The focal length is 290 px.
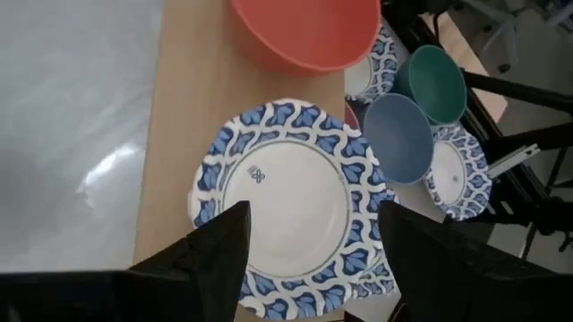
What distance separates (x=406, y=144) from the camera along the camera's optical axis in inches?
20.51

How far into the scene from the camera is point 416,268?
0.080 m

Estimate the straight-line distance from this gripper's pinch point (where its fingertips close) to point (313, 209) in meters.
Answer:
0.167

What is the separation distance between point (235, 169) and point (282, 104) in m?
0.070

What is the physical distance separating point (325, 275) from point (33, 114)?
0.373 meters

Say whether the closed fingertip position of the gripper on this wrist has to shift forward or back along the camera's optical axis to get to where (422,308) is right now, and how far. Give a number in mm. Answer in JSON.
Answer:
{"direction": "back", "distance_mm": 31}

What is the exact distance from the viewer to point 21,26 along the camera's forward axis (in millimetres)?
341

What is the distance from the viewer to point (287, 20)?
0.302 metres

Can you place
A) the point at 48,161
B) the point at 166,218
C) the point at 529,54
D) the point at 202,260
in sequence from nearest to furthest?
1. the point at 202,260
2. the point at 166,218
3. the point at 48,161
4. the point at 529,54

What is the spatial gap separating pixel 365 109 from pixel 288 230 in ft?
0.898

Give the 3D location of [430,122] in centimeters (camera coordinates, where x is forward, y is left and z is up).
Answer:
(51.4, -25.0, 7.5)

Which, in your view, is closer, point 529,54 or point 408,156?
point 408,156

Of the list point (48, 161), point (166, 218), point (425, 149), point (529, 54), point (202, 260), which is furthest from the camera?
point (529, 54)

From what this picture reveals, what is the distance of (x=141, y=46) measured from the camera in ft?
1.304

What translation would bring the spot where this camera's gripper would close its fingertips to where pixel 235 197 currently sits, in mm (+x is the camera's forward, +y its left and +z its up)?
(140, 57, -10)

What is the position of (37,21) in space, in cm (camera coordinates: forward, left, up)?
(34.8, 30.6, 17.2)

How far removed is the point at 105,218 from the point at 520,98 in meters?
0.733

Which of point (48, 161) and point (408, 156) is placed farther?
point (408, 156)

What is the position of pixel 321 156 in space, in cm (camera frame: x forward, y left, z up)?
(28.9, -3.2, 0.8)

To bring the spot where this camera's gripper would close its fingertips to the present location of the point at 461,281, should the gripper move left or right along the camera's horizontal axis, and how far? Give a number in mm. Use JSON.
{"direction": "right", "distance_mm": 27}

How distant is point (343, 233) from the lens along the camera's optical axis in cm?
27.7

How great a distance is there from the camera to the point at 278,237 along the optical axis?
0.834 ft

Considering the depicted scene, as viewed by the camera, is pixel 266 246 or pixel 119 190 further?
pixel 119 190

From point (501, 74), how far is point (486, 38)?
0.341m

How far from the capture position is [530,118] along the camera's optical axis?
268.3 cm

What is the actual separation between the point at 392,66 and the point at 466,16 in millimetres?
2544

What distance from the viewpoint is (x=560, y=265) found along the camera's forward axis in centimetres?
257.4
